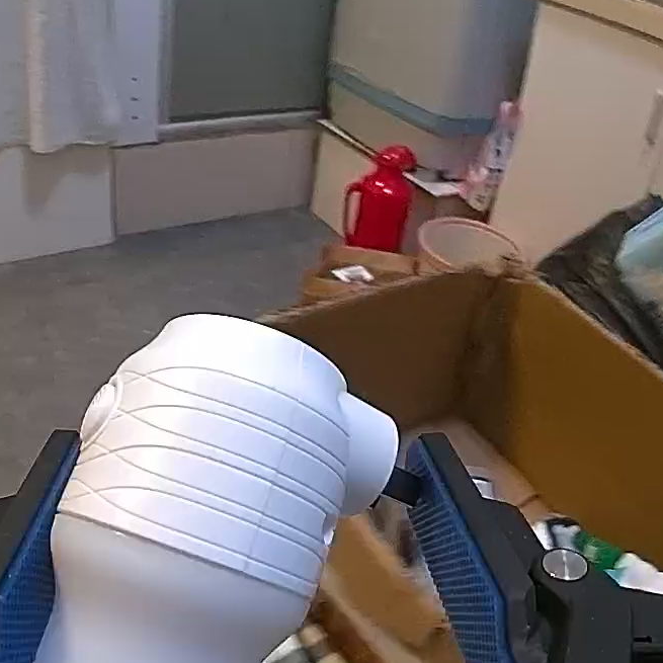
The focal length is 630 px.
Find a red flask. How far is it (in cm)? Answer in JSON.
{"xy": [381, 205], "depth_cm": 127.8}
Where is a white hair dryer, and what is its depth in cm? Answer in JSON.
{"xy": [229, 447], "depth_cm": 8.0}
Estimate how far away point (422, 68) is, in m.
1.25
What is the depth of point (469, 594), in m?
0.08
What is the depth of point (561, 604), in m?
0.07
